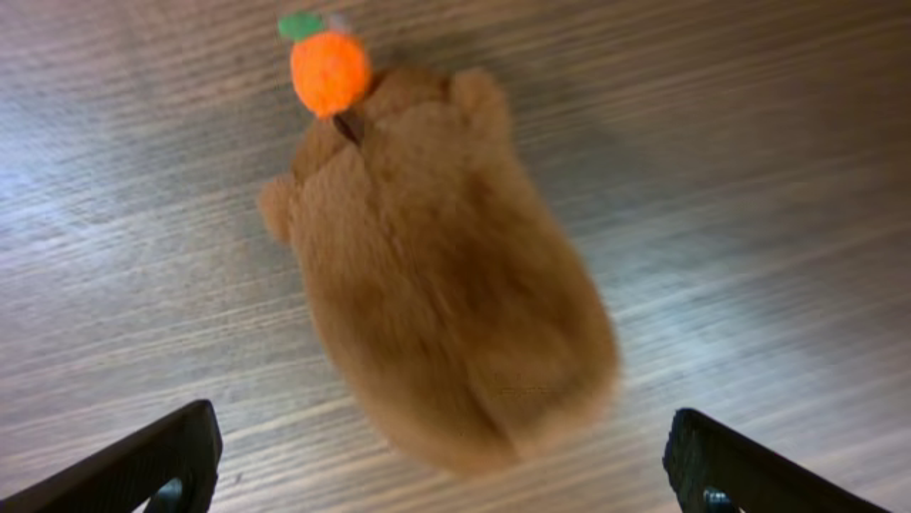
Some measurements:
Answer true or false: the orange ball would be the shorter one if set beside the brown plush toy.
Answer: true
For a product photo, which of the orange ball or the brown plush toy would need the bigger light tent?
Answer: the brown plush toy
